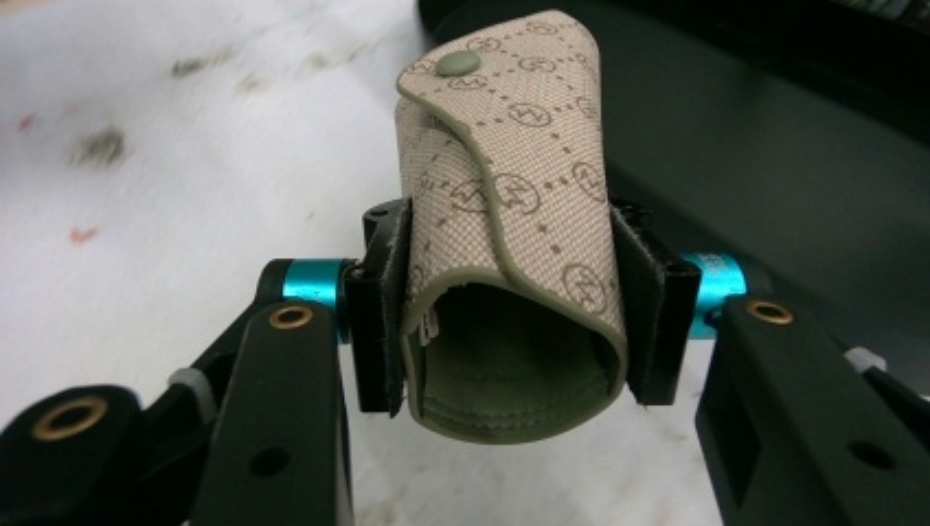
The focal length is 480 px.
The physical width of the beige patterned pouch comes out to 3.8 cm.
In real life, the beige patterned pouch is about 9.7 cm long.
